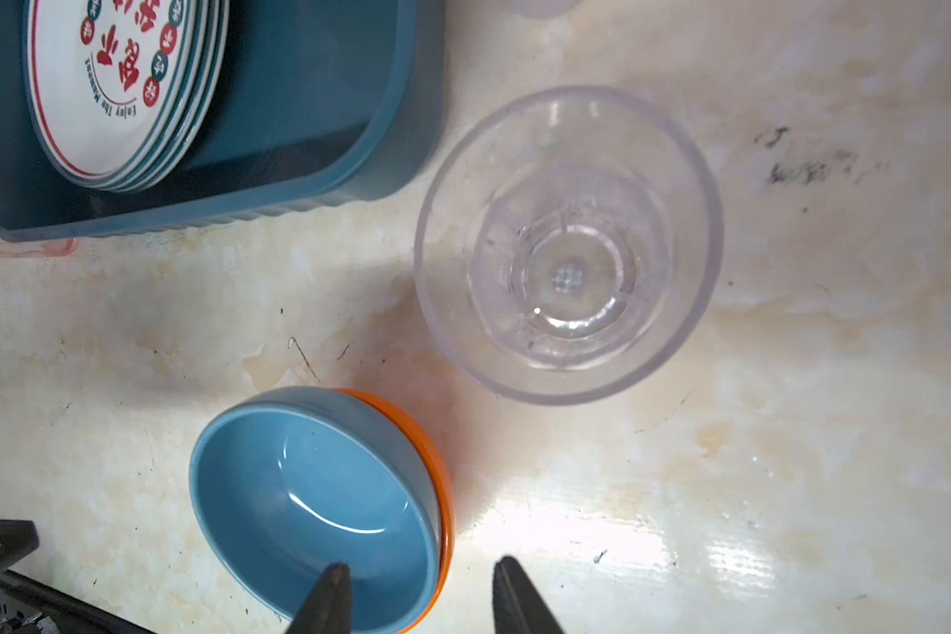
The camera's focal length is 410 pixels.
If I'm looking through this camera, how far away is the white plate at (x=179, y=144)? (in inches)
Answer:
10.2 inches
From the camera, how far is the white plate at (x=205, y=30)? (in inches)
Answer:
9.2 inches
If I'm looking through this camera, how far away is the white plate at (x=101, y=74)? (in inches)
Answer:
11.7 inches
